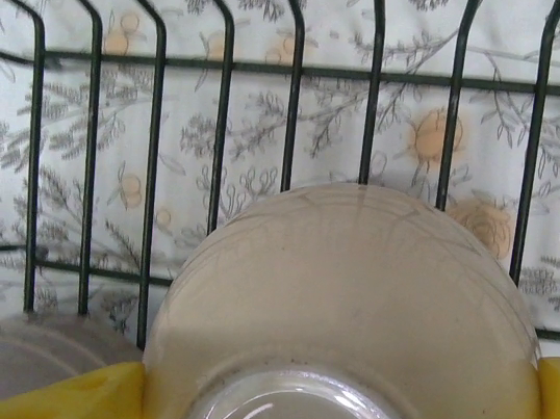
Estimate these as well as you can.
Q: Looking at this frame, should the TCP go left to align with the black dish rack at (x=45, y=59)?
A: yep
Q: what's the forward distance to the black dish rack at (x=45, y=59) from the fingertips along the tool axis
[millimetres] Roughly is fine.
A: 123 millimeters
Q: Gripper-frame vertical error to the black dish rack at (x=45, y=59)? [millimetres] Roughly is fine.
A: 63 millimeters up
